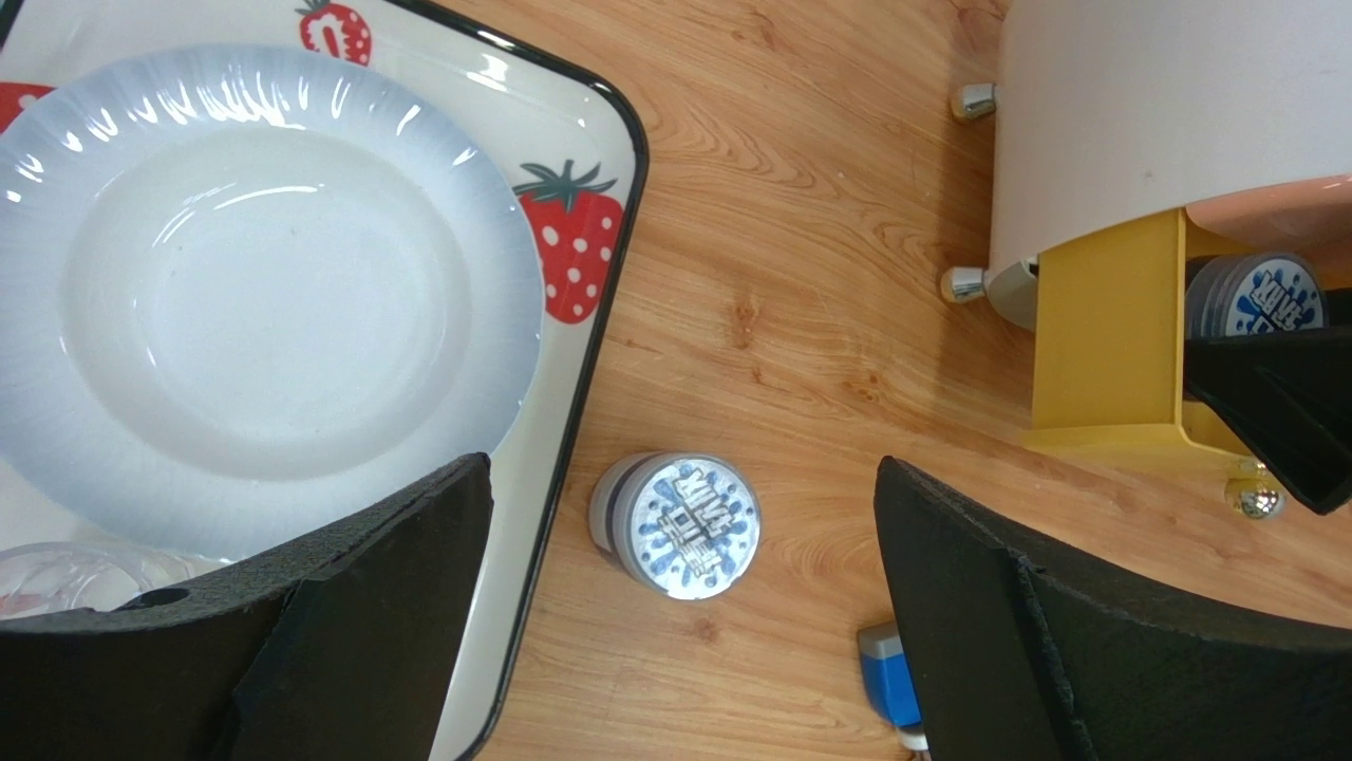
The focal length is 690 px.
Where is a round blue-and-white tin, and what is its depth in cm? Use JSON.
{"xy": [673, 498], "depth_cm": 29.5}
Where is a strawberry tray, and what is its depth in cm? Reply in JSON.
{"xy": [556, 128], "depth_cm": 35.8}
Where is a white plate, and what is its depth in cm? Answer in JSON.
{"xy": [275, 289], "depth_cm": 29.8}
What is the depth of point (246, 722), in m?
0.07
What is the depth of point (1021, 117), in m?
0.37
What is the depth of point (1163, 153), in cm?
28.2
